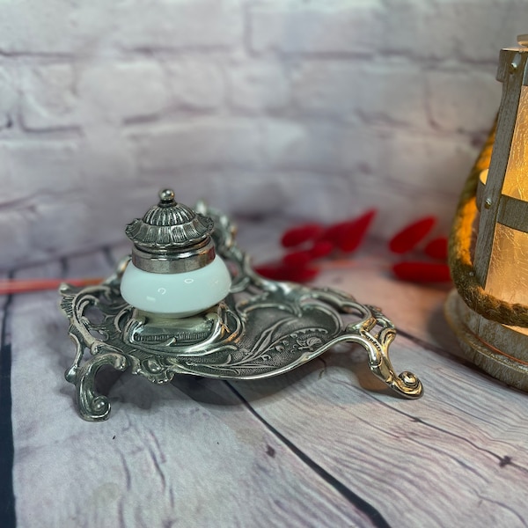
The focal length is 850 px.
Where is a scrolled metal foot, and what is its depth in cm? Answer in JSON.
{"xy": [87, 385], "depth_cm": 45.3}
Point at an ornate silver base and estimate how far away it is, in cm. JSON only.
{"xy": [221, 331], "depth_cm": 47.9}
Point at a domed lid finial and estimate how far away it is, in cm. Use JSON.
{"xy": [171, 237], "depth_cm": 45.7}
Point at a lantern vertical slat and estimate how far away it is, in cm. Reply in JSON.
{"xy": [500, 157], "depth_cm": 45.3}
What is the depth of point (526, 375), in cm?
46.9
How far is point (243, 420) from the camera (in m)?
0.460
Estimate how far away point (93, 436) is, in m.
0.445
